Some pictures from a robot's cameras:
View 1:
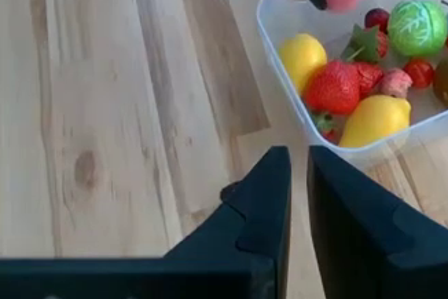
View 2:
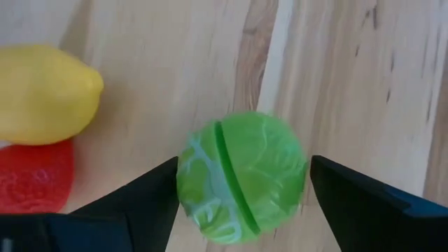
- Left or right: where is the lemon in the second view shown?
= left
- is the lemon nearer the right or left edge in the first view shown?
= right
